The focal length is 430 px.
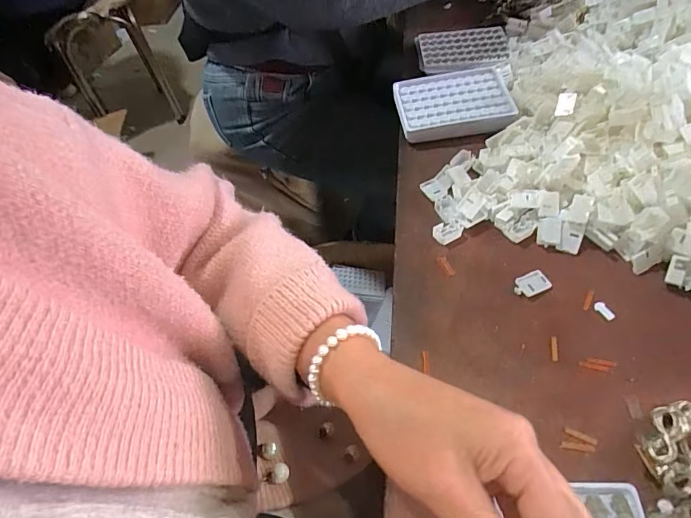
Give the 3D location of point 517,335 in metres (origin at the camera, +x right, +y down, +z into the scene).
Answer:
(0.148, 0.066, 0.369)

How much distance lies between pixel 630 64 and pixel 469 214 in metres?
0.25

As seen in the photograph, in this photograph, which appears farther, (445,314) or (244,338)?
(445,314)

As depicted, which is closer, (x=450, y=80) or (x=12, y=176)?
(x=12, y=176)

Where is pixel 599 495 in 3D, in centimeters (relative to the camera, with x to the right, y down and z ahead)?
(17.3, 16.1, 29.2)

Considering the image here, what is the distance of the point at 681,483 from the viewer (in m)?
0.29

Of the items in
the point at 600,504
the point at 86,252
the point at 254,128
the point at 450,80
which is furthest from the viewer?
the point at 254,128

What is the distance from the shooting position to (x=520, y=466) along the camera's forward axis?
0.20 meters

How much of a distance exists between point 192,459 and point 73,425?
6.5cm

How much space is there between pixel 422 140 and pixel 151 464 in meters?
0.44

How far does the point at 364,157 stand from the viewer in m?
0.87

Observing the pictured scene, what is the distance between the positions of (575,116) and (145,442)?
0.49 metres

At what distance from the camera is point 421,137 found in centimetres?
51.8

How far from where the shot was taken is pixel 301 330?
0.26 metres

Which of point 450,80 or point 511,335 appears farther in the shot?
point 450,80

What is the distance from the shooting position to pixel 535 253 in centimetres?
41.7

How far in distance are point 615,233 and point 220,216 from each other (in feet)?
1.18

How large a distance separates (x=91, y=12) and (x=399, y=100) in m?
1.51

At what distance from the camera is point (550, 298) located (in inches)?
15.25

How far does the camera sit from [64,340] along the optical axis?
0.606ft

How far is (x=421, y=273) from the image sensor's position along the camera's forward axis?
41.2cm

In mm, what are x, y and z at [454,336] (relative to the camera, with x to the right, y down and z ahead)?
(95, 67, 373)

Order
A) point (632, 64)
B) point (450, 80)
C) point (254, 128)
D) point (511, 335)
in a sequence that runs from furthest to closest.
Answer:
1. point (254, 128)
2. point (450, 80)
3. point (632, 64)
4. point (511, 335)
